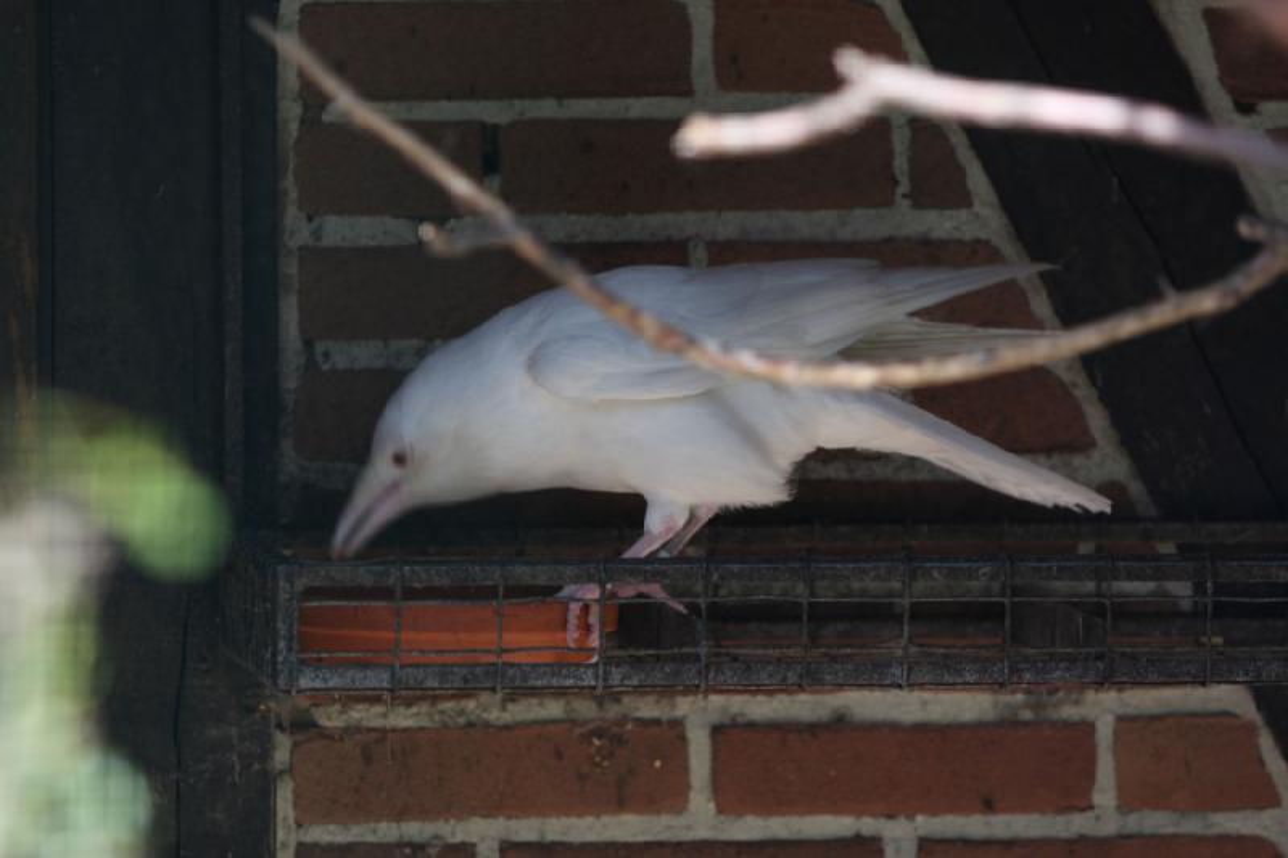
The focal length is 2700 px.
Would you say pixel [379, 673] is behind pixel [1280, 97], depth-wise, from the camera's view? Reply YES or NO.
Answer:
NO.
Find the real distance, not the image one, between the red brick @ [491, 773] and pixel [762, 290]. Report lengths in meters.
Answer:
About 0.31 metres.
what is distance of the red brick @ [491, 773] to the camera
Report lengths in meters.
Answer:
About 1.49 metres.
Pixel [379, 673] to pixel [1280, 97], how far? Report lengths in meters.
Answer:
About 0.60 metres.
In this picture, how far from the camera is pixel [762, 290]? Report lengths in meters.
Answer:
About 1.40 metres.
